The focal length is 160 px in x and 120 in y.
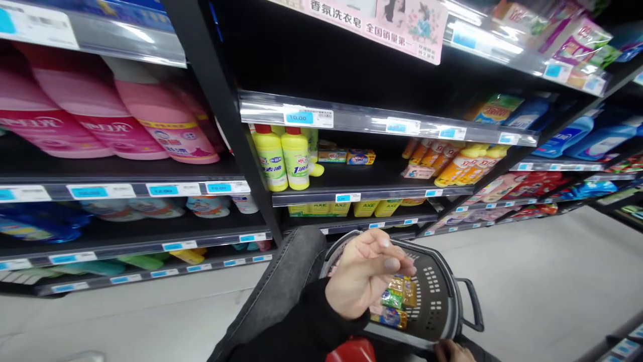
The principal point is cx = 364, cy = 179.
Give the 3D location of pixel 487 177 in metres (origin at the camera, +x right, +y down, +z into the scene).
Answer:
(0.506, -0.011, 0.662)

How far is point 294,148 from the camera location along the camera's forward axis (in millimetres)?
361

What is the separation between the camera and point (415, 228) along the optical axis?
3.541 ft

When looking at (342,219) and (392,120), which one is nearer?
(392,120)

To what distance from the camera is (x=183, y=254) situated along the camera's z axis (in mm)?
679

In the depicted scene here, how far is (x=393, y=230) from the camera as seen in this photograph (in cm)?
113.4

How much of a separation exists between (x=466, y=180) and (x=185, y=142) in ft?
2.850

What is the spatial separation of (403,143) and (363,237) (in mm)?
703

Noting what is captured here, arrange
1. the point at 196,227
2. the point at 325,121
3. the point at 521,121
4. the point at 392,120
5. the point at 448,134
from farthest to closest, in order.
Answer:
the point at 196,227
the point at 521,121
the point at 448,134
the point at 392,120
the point at 325,121

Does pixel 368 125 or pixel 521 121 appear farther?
pixel 521 121

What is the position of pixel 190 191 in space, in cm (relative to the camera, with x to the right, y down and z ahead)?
(-38.0, 3.3, 35.1)

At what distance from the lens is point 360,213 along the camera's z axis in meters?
0.744

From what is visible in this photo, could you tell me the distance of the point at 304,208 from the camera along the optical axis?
64.6 centimetres

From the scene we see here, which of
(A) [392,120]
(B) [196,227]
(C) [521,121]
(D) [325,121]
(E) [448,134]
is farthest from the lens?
(B) [196,227]

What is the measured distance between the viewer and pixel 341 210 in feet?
2.268

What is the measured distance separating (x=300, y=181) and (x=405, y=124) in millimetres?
317

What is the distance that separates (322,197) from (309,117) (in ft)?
2.321

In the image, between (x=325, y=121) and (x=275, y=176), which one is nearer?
(x=325, y=121)

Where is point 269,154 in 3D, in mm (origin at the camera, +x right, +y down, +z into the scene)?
(-206, -73, 349)

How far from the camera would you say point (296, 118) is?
0.880 ft

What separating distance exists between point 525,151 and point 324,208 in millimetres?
776

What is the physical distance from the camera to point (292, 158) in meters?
0.373

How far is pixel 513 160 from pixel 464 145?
0.193 meters
